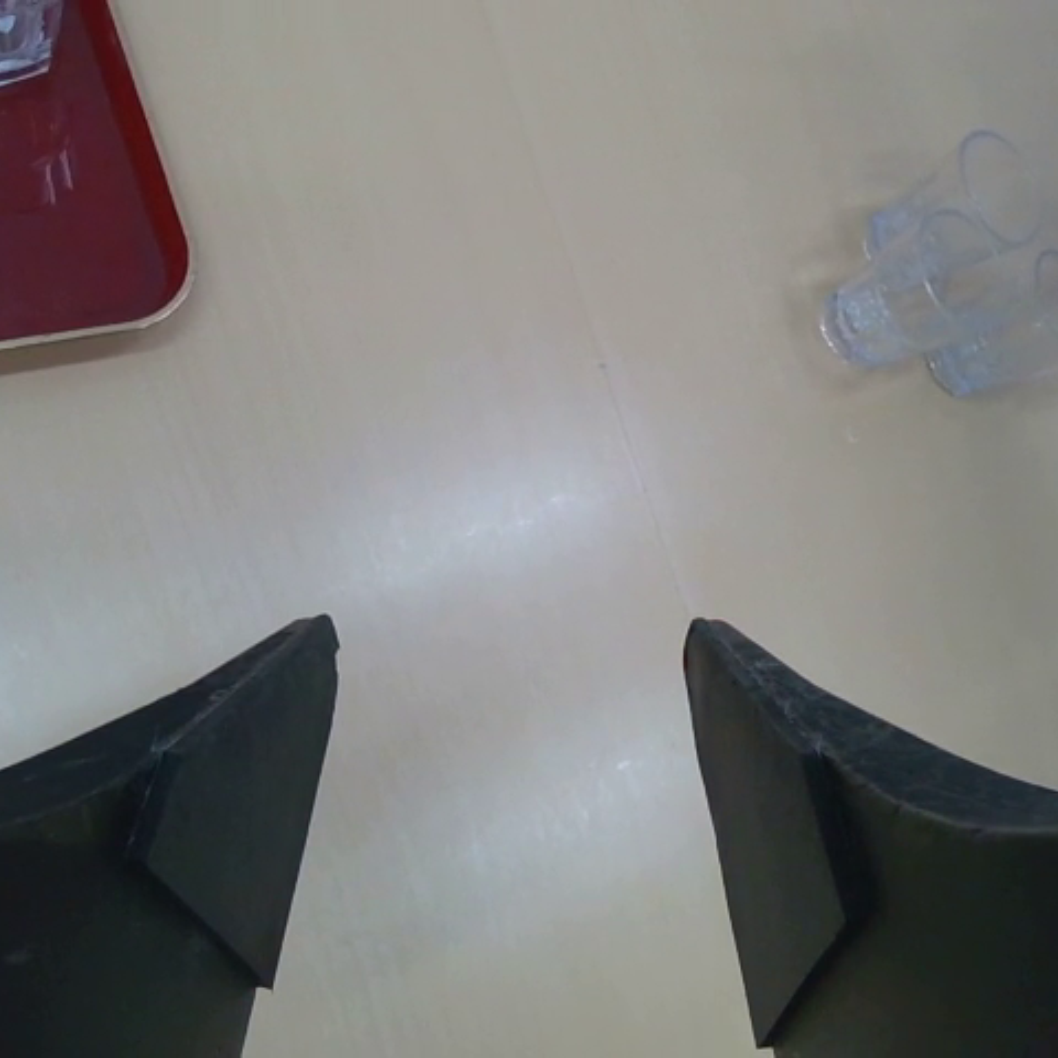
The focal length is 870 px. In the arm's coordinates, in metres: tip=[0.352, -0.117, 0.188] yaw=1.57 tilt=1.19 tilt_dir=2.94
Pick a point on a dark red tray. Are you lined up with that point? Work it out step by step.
Dark red tray: pixel (5, 214)
Where the gripper would land if lowered vertically: (307, 702)
Error right in the image ≈ -0.110 m
Error up in the image ≈ 0.156 m
Image right, in the arm's axes = (cos(yaw), sin(yaw)) = (cos(1.57), sin(1.57)) = (0.001, 1.000)
Image up, in the arm's axes = (-sin(yaw), cos(yaw)) = (-1.000, 0.001)
Move = error right * image right + error up * image up = -0.110 * (0.001, 1.000) + 0.156 * (-1.000, 0.001) = (-0.156, -0.110) m
New position = tip + move = (0.352, -0.117) + (-0.156, -0.110) = (0.196, -0.227) m
Length of the move = sqrt((-0.156)^2 + (-0.110)^2) = 0.191 m
Lined up (within 0.02 m)? 0.191 >= 0.02, so no
